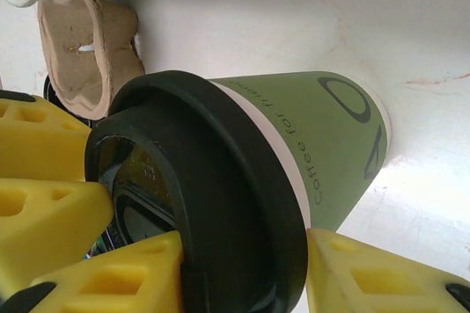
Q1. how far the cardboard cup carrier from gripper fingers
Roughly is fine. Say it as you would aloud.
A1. twenty-eight centimetres

